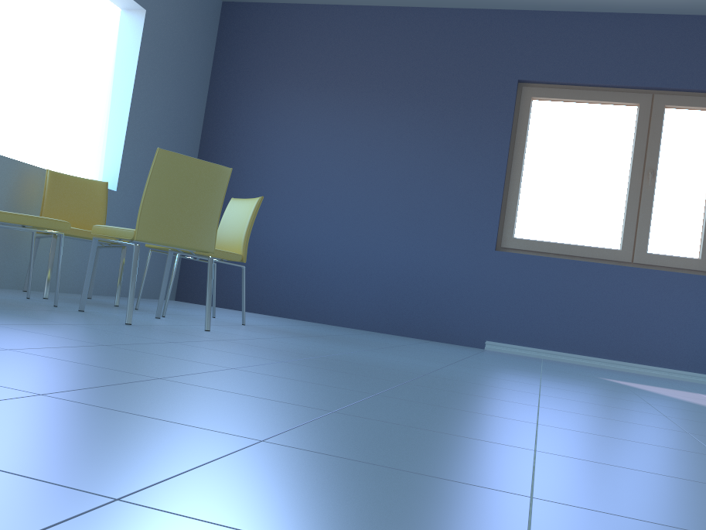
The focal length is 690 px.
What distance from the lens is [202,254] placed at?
3.49 m

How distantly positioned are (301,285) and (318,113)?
1352mm

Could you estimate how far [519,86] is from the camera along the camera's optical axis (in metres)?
5.04

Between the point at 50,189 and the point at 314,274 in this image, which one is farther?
the point at 314,274

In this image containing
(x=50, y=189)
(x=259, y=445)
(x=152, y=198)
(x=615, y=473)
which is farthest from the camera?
(x=50, y=189)

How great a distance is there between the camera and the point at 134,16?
476 cm

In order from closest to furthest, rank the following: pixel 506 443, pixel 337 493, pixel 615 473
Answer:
pixel 337 493 → pixel 615 473 → pixel 506 443

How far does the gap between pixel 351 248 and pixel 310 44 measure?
167 centimetres

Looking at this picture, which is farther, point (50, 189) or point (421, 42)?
point (421, 42)

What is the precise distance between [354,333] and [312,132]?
5.69ft

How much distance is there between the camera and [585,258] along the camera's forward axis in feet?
15.8

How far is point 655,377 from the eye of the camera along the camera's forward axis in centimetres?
445

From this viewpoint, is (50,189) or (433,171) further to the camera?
(433,171)

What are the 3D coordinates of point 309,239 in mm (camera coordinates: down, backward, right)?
(-197, -5314, -334)

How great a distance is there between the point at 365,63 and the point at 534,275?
2.08 m

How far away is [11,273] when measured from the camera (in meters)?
3.88

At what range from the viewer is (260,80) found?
5542mm

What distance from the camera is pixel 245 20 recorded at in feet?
18.5

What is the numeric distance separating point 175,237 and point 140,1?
102 inches

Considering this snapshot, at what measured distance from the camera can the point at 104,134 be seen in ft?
15.6

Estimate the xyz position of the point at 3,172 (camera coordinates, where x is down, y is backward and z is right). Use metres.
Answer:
(-0.50, -3.73, -1.88)

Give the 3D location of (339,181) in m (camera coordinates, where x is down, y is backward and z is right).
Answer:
(-0.64, -5.29, -0.10)

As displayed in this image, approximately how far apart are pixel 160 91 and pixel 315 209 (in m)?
1.42
